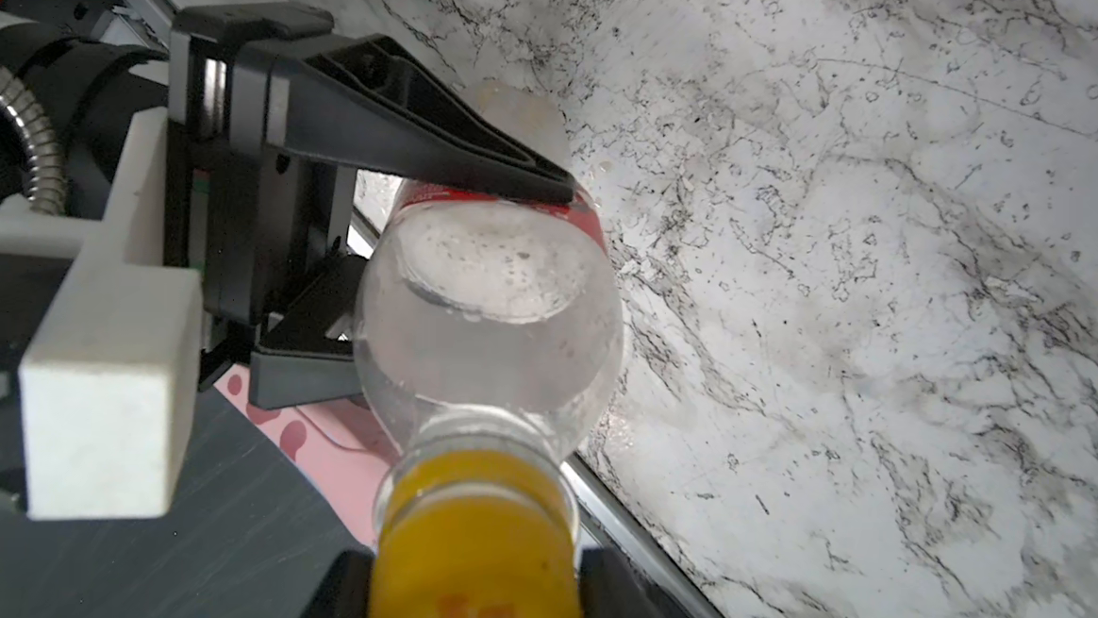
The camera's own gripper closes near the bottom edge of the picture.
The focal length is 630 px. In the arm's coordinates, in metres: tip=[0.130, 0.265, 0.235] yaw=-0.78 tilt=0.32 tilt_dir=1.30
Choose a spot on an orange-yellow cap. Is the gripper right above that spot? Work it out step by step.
Orange-yellow cap: pixel (474, 586)
Going straight down, the gripper lands at: (490, 594)
Offset right in the image ≈ 0.001 m
Offset up in the image ≈ 0.013 m
Image right, in the arm's axes = (cos(yaw), sin(yaw)) = (cos(-0.78), sin(-0.78)) = (0.711, -0.703)
Image up, in the arm's axes = (-sin(yaw), cos(yaw)) = (0.703, 0.711)
Move = offset right · image right + offset up · image up = 0.001 · (0.711, -0.703) + 0.013 · (0.703, 0.711) = (0.010, 0.009) m
New position = tip + move = (0.130, 0.265) + (0.010, 0.009) = (0.140, 0.274) m
Distance to move = √(0.010² + 0.009²) = 0.013 m
Lined up (within 0.02 m)? 0.013 < 0.02, so yes
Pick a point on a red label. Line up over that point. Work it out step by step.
Red label: pixel (418, 192)
Going straight down, the gripper lands at: (490, 594)
Offset right in the image ≈ -0.030 m
Offset up in the image ≈ 0.046 m
Image right, in the arm's axes = (cos(yaw), sin(yaw)) = (cos(-0.78), sin(-0.78)) = (0.711, -0.703)
Image up, in the arm's axes = (-sin(yaw), cos(yaw)) = (0.703, 0.711)
Move = offset right · image right + offset up · image up = -0.030 · (0.711, -0.703) + 0.046 · (0.703, 0.711) = (0.011, 0.054) m
New position = tip + move = (0.130, 0.265) + (0.011, 0.054) = (0.141, 0.319) m
Distance to move = √(0.011² + 0.054²) = 0.055 m
Already lined up (within 0.02 m)? 0.055 ≥ 0.02, so no
